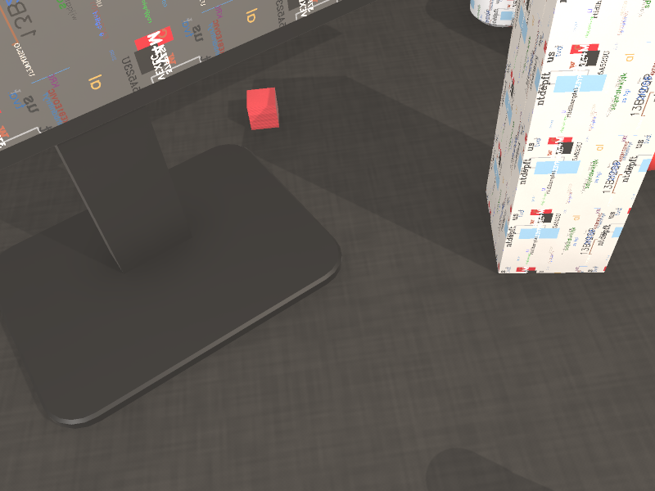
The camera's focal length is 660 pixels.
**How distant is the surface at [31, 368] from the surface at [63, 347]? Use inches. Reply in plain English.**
They're about 0.9 inches apart.

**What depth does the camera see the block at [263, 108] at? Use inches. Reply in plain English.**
About 21.7 inches from the camera.

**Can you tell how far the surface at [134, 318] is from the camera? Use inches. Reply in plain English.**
Its depth is about 17.3 inches.

